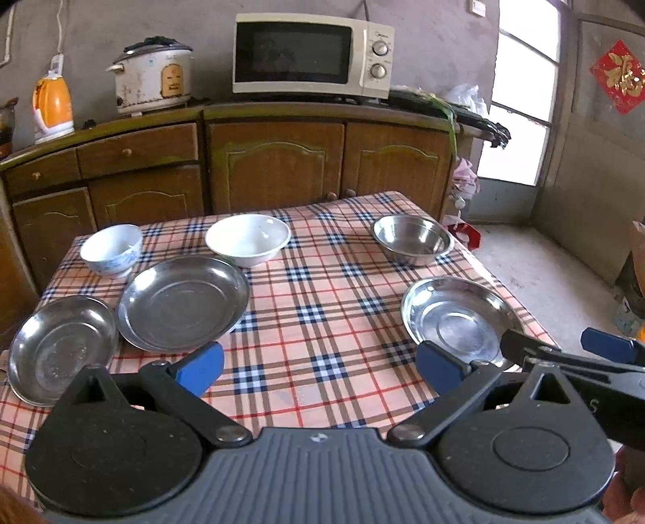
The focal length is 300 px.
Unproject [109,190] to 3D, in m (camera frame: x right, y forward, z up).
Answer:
(-0.620, 0.701, 0.249)

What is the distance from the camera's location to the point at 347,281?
52.4cm

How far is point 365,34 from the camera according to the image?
660mm

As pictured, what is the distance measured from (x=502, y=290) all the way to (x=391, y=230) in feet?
0.867

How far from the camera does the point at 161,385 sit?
0.251 feet

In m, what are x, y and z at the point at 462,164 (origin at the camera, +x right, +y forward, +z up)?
(0.578, 1.077, 0.453)

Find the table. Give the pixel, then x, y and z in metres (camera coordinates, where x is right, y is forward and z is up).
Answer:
[322,290], at (0.003, 0.500, -0.025)

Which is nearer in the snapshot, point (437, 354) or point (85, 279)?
point (437, 354)

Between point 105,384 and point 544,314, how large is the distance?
1.560 meters

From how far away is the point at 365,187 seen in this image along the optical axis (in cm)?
88.6

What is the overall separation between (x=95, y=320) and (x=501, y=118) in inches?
86.49

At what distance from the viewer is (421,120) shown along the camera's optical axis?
78.3 cm

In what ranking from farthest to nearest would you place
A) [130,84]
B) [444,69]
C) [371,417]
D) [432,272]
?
[444,69] → [130,84] → [432,272] → [371,417]

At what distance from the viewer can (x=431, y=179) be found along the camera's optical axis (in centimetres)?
91.5

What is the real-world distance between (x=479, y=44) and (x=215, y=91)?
1.316 m

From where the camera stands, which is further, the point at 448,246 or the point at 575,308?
the point at 575,308

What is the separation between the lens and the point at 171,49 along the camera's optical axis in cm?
64.6

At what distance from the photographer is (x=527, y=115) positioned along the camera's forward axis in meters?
1.495
